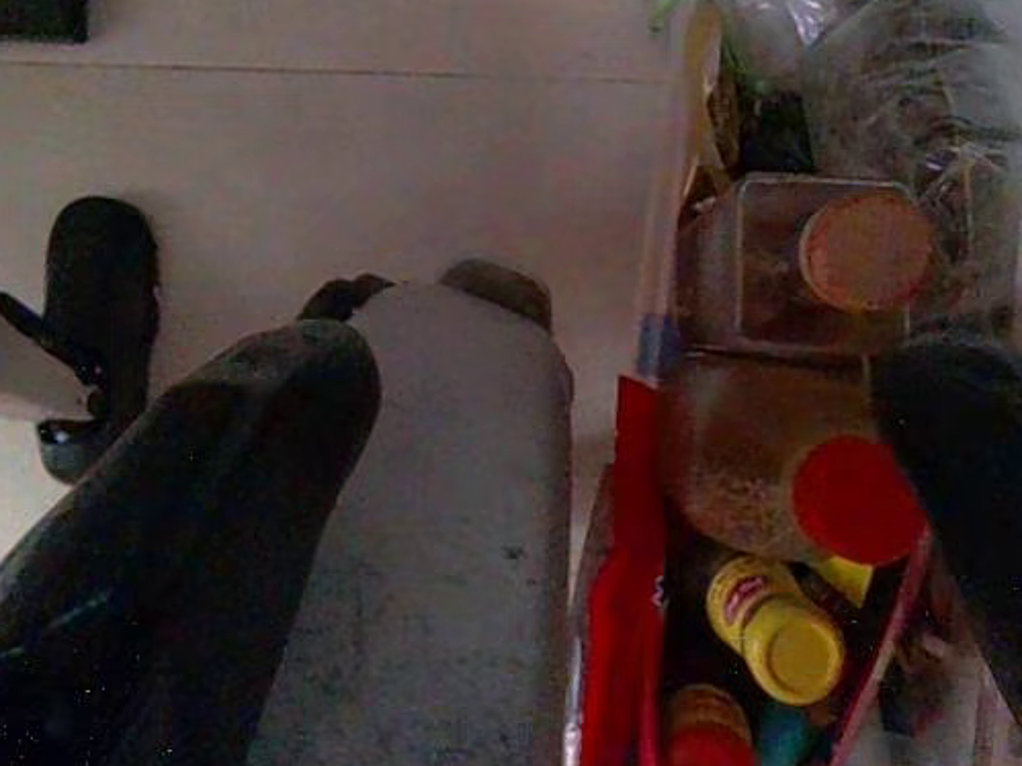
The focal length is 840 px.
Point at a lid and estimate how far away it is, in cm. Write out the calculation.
Location: (791, 640)
Endpoints: (766, 689), (820, 614)
Apparent size = √((820 - 766)² + (689 - 614)²) = 92 px
Physical size ≈ 2.6 cm
Depth = focal length · physical size / apparent size = 840 · 2.6 / 92 = 23.7 cm
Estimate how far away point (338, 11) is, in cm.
61.7
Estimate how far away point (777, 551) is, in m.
0.27
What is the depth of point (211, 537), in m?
0.06
